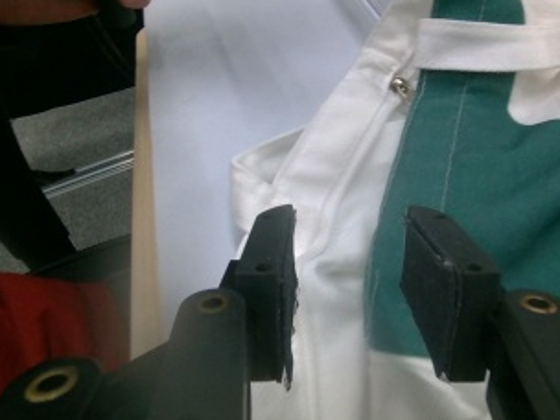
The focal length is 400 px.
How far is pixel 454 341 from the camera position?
0.068 m

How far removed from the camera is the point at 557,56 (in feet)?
0.550

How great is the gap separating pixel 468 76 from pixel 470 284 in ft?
0.528

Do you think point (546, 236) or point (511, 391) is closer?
point (511, 391)

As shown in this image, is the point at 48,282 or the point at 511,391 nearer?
the point at 511,391

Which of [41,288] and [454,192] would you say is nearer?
[454,192]

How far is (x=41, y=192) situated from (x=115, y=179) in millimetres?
851

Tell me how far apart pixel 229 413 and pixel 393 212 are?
0.124 m

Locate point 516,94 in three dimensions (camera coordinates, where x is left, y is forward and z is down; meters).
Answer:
(-0.111, 0.178, -0.054)

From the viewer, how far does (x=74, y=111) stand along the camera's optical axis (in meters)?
1.562

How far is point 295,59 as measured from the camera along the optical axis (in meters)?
0.301

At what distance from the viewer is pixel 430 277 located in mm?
78

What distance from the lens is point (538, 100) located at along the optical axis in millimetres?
172

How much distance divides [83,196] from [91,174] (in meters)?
0.088

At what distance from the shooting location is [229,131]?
0.269 meters

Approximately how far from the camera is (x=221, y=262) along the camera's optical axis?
208 millimetres

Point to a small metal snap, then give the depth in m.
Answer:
[400,83], 0.210 m

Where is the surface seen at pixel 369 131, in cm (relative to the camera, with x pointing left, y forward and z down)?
(-4.6, 20.2, -4.0)
